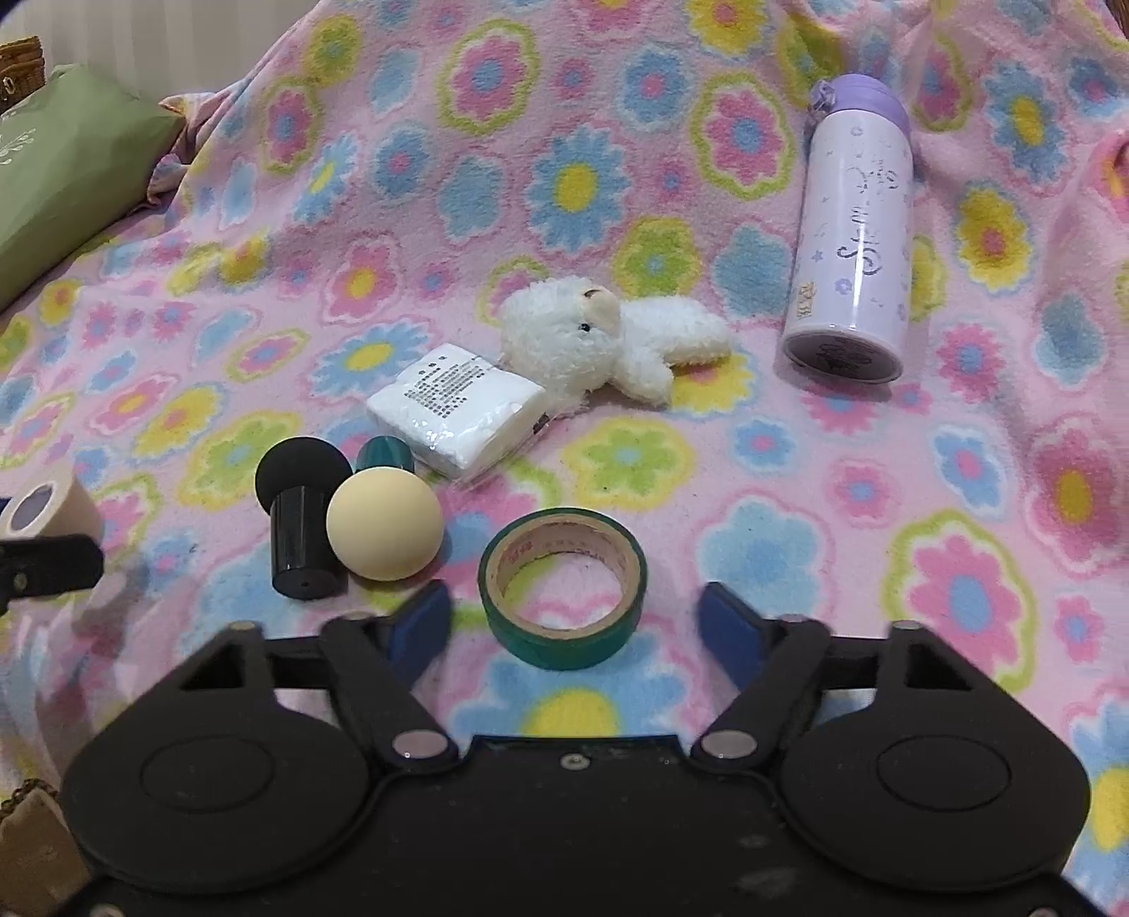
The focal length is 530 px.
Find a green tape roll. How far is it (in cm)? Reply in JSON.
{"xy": [562, 589], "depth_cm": 16.2}
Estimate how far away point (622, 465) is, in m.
0.204
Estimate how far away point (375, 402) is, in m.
0.200
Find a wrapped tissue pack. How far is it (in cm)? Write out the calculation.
Position in the image: (459, 405)
Endpoints: (410, 450), (510, 371)
Apparent size = sqrt((510 - 410)^2 + (450 - 371)^2) = 127 px
Physical size: about 5.1 cm
Distance = focal length * physical size / apparent size = 530 * 5.1 / 127 = 21.3 cm
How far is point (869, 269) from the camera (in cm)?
20.6
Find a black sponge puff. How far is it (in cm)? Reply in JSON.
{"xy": [300, 508], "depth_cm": 15.8}
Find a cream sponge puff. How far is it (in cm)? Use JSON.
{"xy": [384, 526], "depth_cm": 15.4}
